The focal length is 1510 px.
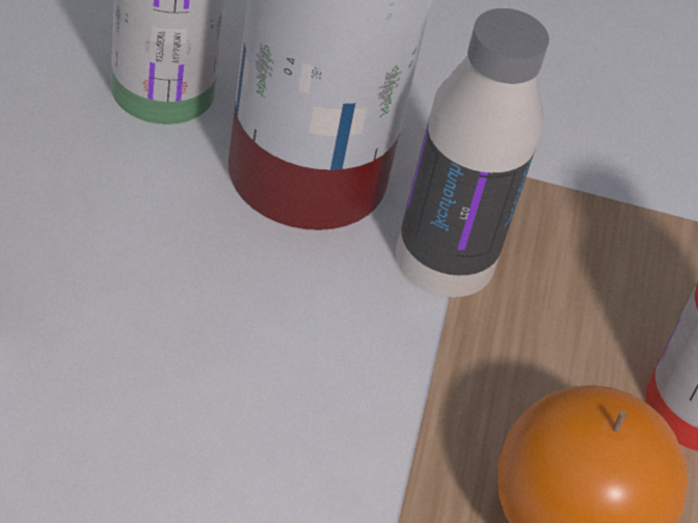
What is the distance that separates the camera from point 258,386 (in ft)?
2.065

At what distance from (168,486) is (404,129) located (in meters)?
0.237

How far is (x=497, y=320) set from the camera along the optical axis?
67.1 centimetres

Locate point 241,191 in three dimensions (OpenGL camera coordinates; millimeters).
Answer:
(-49, 32, -695)

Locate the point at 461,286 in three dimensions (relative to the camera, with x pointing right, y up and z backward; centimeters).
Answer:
(5.0, -1.1, -67.1)

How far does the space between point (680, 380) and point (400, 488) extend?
0.124 metres

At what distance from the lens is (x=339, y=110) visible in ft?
2.084

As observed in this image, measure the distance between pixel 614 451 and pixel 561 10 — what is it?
0.343 m

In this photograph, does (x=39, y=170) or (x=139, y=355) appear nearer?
(x=139, y=355)

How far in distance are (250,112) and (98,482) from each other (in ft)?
0.574

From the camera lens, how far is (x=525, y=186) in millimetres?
729

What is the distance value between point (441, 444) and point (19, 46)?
295 millimetres

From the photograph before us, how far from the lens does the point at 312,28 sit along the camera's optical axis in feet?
1.982

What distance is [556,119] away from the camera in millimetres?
765

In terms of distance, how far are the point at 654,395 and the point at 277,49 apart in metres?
0.216

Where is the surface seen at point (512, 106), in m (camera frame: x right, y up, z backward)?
(0.065, 0.061, -0.598)

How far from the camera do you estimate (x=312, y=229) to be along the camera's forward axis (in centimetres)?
69.1

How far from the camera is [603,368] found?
2.170ft

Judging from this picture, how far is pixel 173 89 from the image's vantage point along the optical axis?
706 mm
